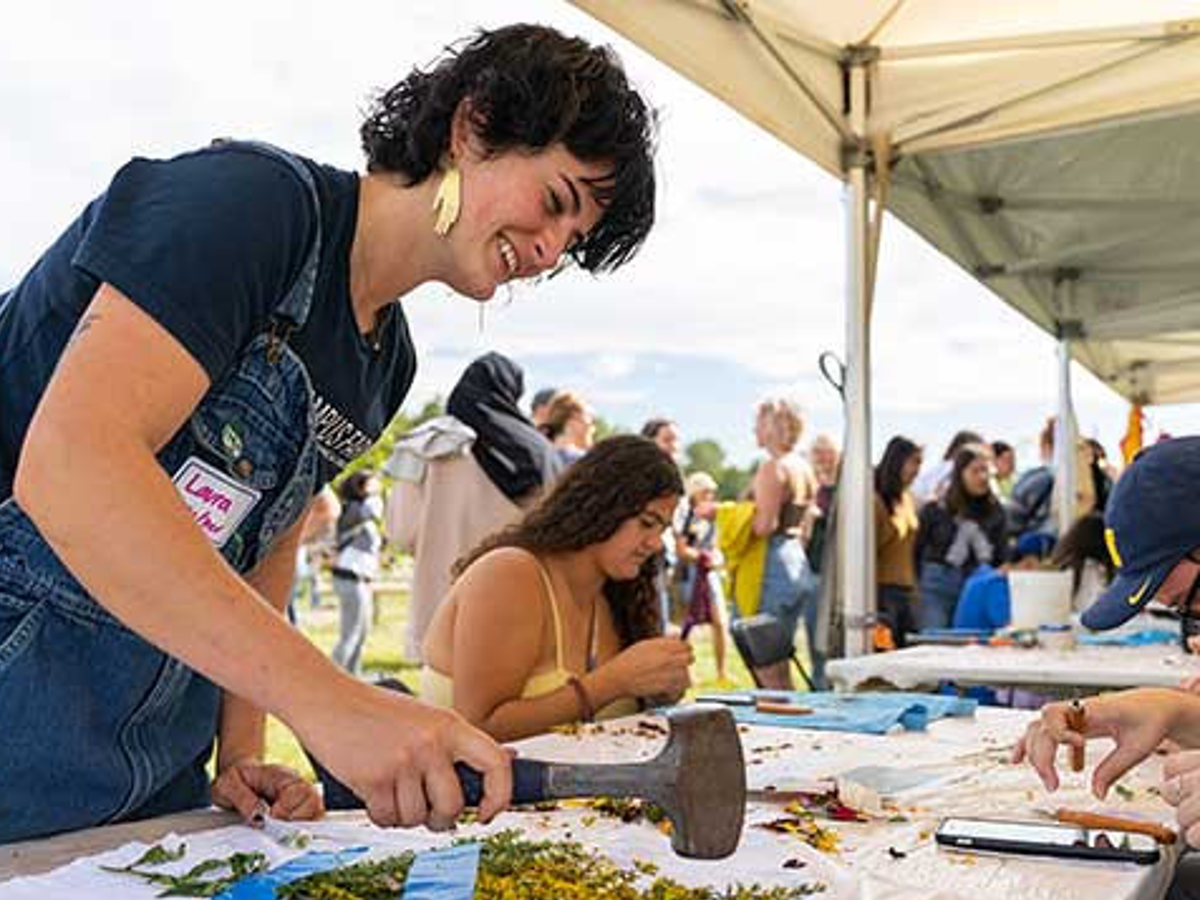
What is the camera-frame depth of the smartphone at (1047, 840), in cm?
120.9
